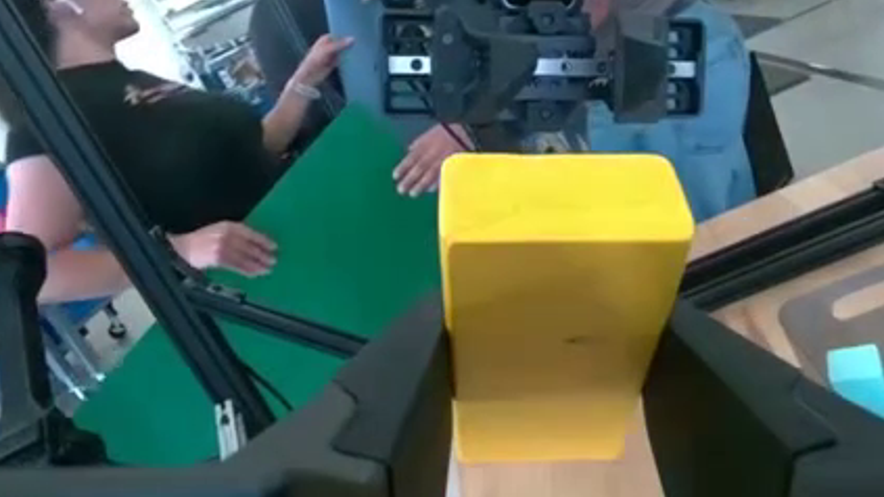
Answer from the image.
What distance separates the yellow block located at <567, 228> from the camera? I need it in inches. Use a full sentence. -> Along the camera's viewing axis, the yellow block located at <567, 228> is 3.0in out.
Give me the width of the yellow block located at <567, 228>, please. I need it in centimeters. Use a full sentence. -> The yellow block located at <567, 228> has a width of 2.9cm.
